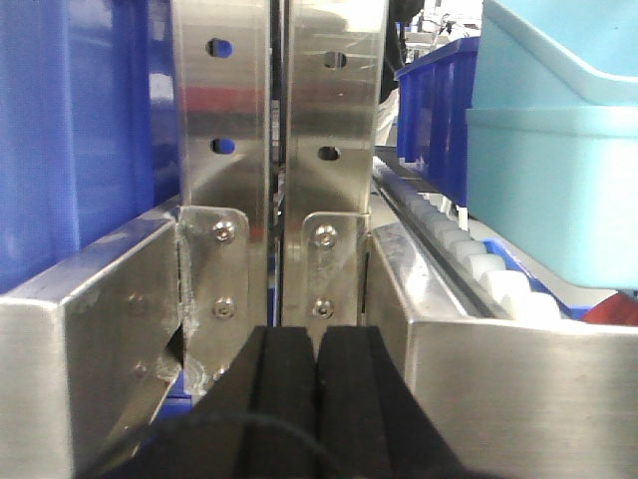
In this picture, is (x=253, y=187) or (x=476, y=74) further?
(x=476, y=74)

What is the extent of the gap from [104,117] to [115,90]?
0.02 m

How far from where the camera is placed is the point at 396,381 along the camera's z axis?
8.7cm

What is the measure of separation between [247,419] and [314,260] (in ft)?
0.67

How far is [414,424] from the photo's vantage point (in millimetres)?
75

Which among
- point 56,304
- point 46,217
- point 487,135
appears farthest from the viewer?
point 487,135

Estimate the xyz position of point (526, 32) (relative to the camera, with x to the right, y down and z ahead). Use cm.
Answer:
(13.7, -11.5, 30.7)

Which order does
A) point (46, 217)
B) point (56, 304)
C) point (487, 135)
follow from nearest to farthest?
point (56, 304) < point (46, 217) < point (487, 135)

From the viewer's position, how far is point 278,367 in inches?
3.65

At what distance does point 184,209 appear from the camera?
0.872ft

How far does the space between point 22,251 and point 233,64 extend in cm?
12.5

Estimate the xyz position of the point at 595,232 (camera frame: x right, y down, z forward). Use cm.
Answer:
(15.1, 0.8, 25.8)

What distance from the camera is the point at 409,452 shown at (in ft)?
0.23

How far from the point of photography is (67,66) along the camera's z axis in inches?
7.72

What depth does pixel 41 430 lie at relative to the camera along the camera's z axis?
153 millimetres

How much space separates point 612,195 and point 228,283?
0.680ft

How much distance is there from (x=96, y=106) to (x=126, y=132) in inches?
1.46

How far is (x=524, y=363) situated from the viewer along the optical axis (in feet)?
0.51

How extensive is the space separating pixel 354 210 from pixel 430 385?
13.0 centimetres

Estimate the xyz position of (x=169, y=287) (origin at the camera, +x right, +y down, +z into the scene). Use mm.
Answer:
(-74, 38, 266)

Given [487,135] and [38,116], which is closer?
[38,116]

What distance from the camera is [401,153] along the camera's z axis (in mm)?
821

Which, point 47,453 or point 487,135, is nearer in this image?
point 47,453
